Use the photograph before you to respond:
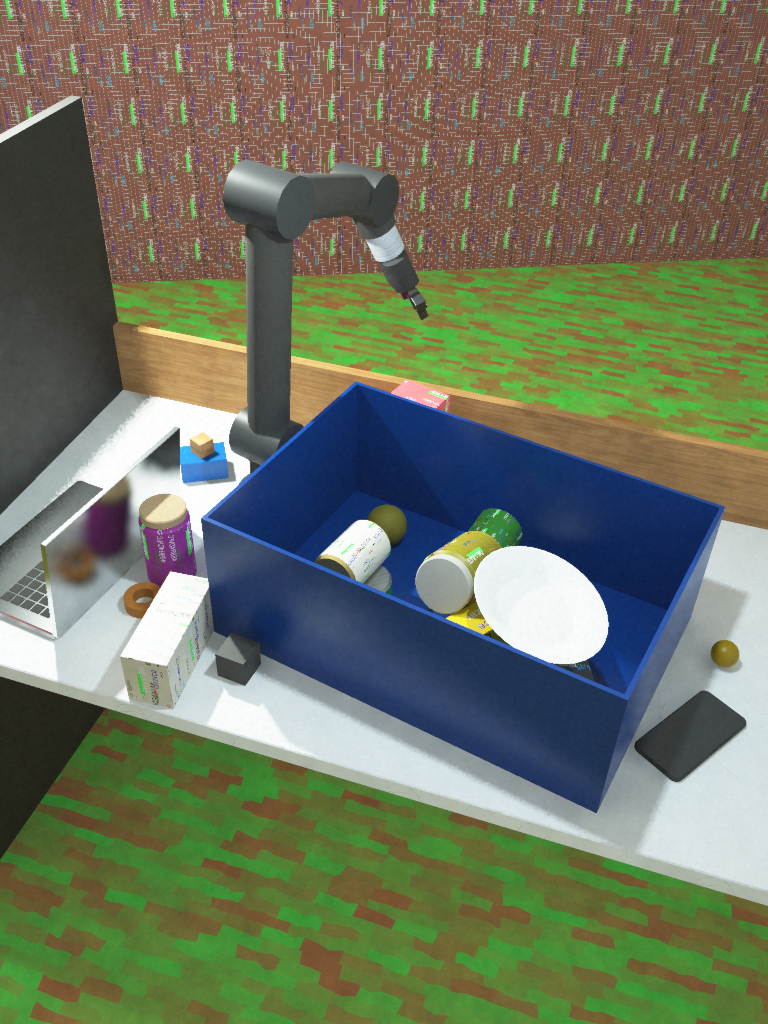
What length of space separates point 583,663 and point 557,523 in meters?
0.27

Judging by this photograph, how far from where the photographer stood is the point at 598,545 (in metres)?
1.55

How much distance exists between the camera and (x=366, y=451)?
5.542 ft

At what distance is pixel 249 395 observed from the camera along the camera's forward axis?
1.57 meters

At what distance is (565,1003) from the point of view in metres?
1.75

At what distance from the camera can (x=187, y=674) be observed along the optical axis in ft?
4.63

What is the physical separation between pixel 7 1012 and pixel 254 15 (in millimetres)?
2863

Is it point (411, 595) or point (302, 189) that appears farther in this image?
point (411, 595)

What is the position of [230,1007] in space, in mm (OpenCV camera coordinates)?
(-263, 850, 1732)

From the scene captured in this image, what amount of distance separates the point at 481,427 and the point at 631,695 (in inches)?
20.88

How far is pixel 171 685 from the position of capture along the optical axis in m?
1.36

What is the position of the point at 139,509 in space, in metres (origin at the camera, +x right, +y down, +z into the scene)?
(-0.362, -0.004, 1.494)

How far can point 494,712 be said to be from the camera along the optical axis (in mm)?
1264

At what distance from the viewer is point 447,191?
367.5 cm

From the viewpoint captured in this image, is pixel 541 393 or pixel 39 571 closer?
pixel 39 571

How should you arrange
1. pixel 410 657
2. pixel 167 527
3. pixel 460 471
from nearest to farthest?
1. pixel 410 657
2. pixel 167 527
3. pixel 460 471

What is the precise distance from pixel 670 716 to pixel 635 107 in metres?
2.82
